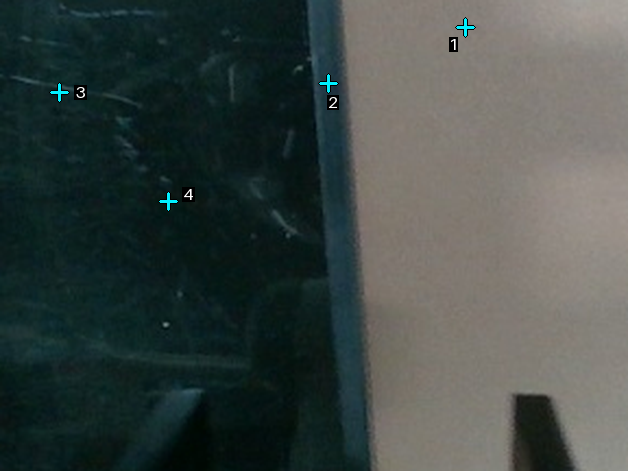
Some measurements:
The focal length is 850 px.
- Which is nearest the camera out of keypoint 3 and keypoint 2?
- Should be keypoint 2.
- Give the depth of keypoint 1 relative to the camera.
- Keypoint 1 sits about 20.1 centimeters away.
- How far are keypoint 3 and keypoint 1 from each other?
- That's roughly 10.3 centimeters.
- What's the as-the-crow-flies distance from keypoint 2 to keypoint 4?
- ~12.1 centimeters
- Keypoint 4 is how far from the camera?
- Roughly 22.5 centimeters.
